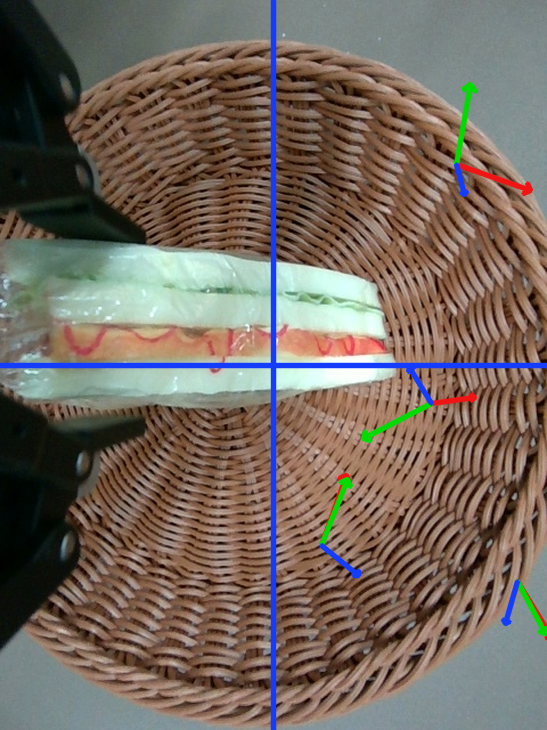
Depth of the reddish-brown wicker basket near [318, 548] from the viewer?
21.9cm
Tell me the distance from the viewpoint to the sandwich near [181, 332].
14.5cm
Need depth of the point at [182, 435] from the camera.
23.6cm
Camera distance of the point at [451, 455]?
20.4cm
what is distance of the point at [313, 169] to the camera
22.4cm
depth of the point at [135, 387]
14.0cm
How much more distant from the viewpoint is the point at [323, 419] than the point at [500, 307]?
3.7cm
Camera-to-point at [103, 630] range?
20.2cm
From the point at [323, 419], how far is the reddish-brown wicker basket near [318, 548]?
6.4cm
